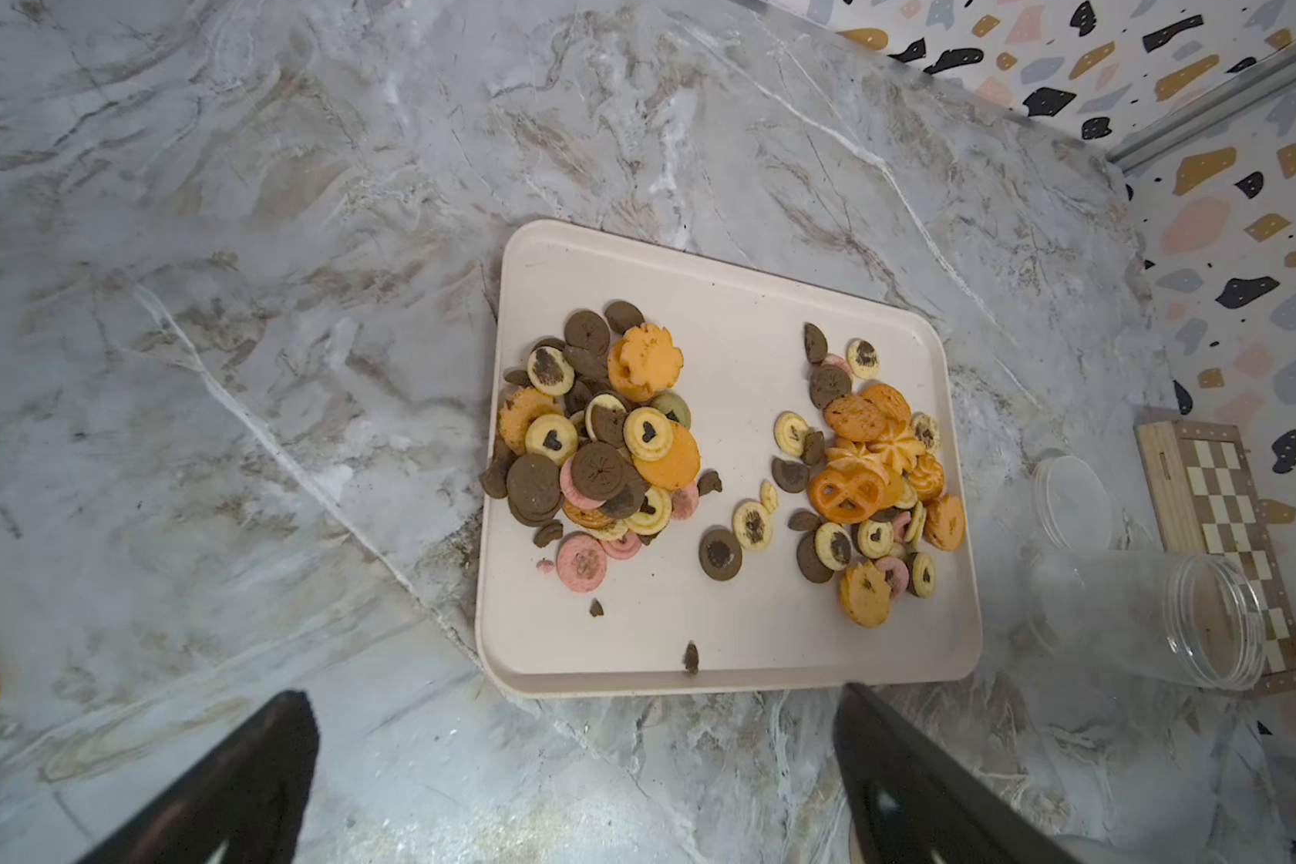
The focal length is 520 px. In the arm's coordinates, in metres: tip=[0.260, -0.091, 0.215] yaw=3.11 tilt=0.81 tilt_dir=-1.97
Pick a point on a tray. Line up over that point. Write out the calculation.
Tray: at (767, 624)
Where the gripper would land: (446, 622)
Offset right in the picture ≈ 0.206 m
Offset up in the picture ≈ -0.007 m
Picture right, in the arm's axes = (cos(yaw), sin(yaw)) = (cos(3.11), sin(3.11)) = (-1.000, 0.032)
Picture up, in the arm's axes = (-sin(yaw), cos(yaw)) = (-0.032, -1.000)
Move = offset right * picture right + offset up * picture up = 0.206 * (-1.000, 0.032) + (-0.007) * (-0.032, -1.000) = (-0.206, 0.014) m
Target = tip + move = (0.260, -0.091) + (-0.206, 0.014) = (0.054, -0.077) m
Length of the move = sqrt((-0.206)^2 + 0.014^2) = 0.206 m
Lined up before moving (within 0.02 m)? 0.206 >= 0.02, so no
